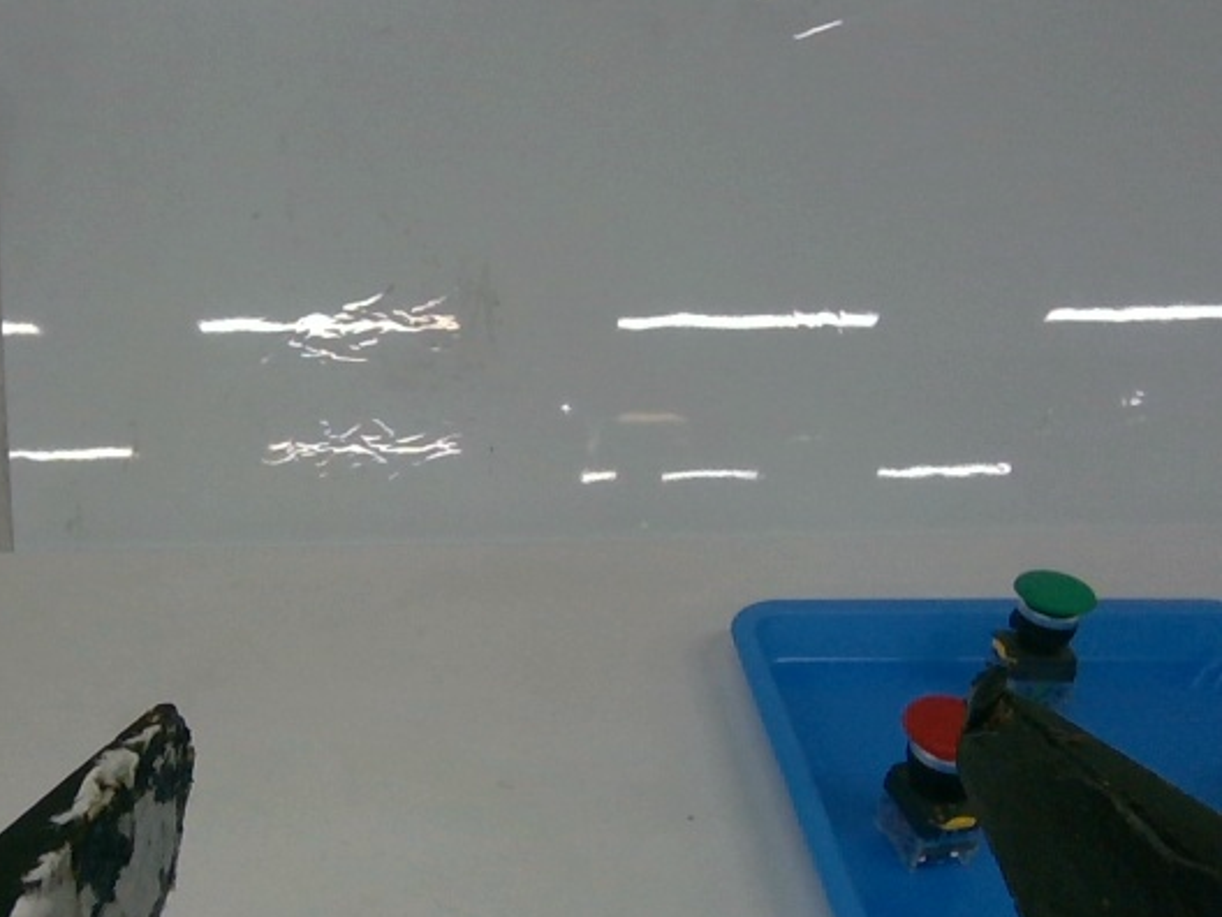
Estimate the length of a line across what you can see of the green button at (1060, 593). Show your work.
Real size: about 3.8 cm
Endpoints: (1017, 593), (1093, 593)
Size in pixels = 1093 - 1017 = 76 px
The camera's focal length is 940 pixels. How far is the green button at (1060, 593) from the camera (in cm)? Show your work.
Distance = focal length * real size / size in pixels = 940 * 3.8 / 76 = 47.0 cm
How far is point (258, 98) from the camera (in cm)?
65.3
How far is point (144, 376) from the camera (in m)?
0.68
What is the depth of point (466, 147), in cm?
66.1
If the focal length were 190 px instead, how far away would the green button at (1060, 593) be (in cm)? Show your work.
Distance = focal length * real size / size in pixels = 190 * 3.8 / 76 = 9.5 cm
